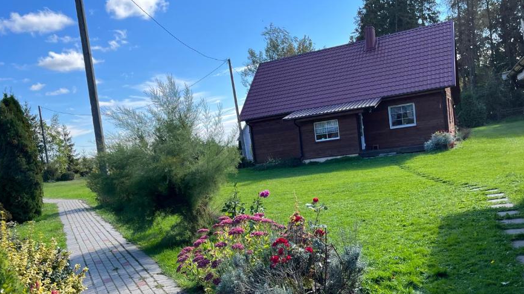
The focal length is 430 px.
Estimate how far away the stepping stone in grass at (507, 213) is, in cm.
681.8
